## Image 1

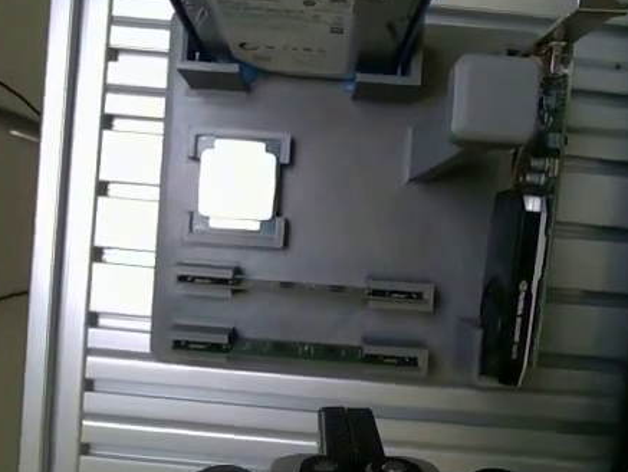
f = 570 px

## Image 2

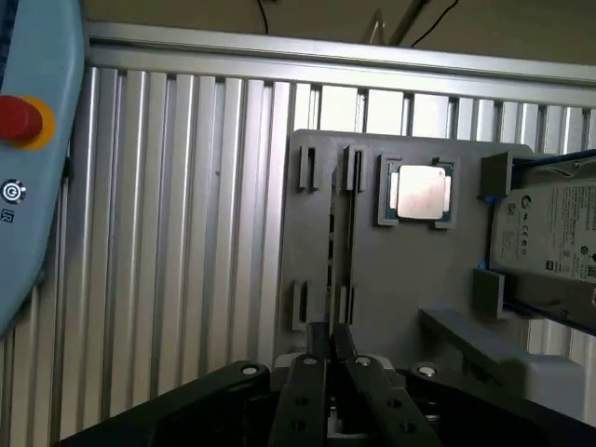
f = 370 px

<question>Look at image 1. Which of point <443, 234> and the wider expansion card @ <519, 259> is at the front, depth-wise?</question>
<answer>The wider expansion card @ <519, 259></answer>
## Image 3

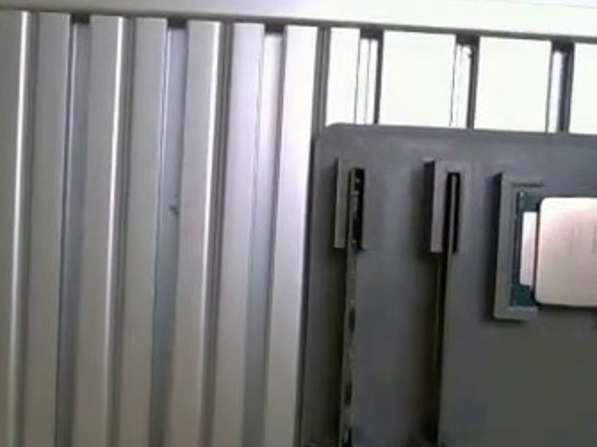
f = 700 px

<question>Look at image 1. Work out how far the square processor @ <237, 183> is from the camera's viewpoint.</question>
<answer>Around 31.6 cm</answer>
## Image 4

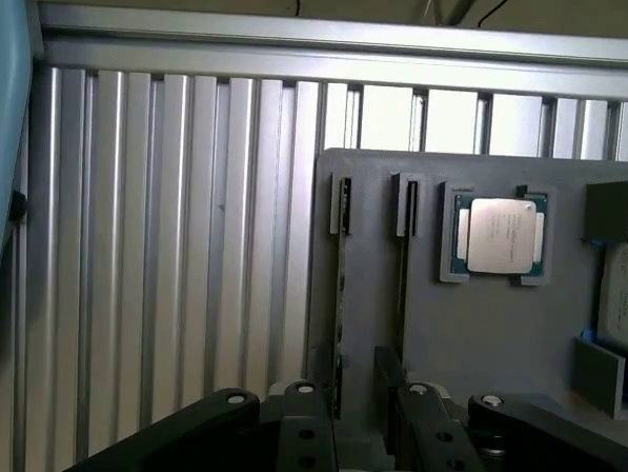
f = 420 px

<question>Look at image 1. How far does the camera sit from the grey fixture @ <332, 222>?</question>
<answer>Around 32.9 cm</answer>
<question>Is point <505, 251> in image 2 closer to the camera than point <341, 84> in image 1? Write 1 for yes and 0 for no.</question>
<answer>1</answer>
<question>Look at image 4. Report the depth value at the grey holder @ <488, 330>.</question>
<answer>Around 24.8 cm</answer>
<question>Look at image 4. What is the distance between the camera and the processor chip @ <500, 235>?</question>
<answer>Around 23.2 cm</answer>
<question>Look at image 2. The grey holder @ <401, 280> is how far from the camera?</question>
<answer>Around 30.6 cm</answer>
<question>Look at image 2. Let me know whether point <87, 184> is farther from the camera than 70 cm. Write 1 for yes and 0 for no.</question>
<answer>0</answer>
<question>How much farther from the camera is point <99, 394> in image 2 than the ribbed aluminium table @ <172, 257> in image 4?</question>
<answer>4.4 cm</answer>
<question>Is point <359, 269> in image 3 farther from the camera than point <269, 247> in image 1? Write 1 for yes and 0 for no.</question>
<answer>0</answer>
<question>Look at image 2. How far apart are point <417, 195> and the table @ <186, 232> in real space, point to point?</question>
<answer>Around 19.1 cm</answer>
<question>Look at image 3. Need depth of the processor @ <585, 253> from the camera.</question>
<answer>Around 26.9 cm</answer>
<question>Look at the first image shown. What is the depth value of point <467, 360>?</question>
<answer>Around 30.2 cm</answer>
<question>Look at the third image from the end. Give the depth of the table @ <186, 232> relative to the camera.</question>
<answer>Around 30.7 cm</answer>
